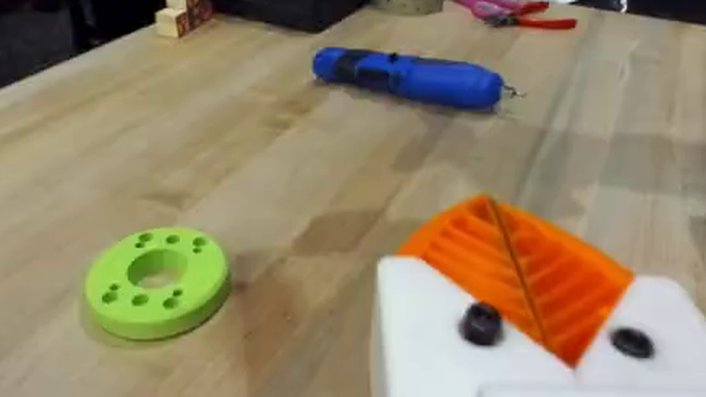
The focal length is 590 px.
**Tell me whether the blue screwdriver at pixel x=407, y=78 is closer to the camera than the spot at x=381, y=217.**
no

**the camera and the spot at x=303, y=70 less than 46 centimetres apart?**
no

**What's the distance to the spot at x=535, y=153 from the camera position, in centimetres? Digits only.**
54.7

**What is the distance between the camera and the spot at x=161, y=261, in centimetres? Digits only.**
40.0

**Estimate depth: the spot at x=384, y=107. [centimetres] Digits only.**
61.2

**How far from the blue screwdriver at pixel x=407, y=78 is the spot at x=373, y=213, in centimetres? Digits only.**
19.7

